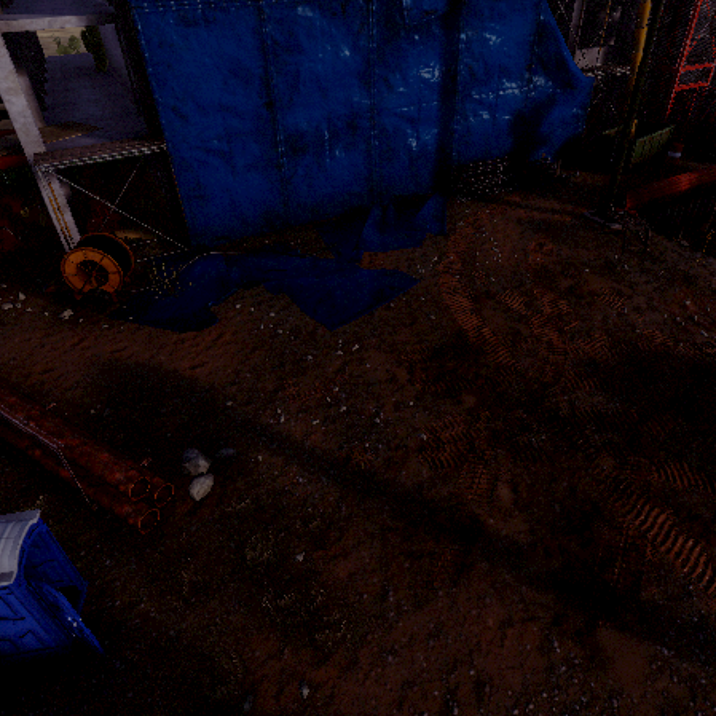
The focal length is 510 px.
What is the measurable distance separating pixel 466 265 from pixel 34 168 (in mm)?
15278

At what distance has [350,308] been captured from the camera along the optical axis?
1599 cm

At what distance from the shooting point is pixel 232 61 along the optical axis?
53.7 feet

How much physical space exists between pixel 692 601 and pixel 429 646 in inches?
178

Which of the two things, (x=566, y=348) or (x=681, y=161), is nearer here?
(x=566, y=348)

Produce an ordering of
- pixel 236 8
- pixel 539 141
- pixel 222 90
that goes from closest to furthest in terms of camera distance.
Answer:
pixel 236 8
pixel 222 90
pixel 539 141

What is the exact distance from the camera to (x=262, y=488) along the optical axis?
35.9 ft

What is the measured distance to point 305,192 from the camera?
20195mm

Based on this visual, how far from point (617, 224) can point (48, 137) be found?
21788 mm

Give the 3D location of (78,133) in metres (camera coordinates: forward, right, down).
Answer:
(18.76, -10.47, -8.51)

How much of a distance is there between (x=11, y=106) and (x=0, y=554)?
49.4 ft

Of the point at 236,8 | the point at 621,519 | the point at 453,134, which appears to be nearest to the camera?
the point at 621,519

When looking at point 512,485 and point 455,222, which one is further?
point 455,222

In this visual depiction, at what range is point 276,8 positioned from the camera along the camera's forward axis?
16.0m

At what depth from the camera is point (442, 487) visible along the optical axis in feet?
35.5

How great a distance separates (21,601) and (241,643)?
10.8 ft

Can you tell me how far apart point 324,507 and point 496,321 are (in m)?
7.99

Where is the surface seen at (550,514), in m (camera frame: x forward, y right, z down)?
(10.38, 3.86, 3.07)

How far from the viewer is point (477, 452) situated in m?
11.5

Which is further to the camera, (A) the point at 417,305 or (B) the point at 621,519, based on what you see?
(A) the point at 417,305

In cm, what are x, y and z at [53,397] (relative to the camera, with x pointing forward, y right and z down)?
(1342, -786, 98)

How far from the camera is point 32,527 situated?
7972mm

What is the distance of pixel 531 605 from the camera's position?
893cm
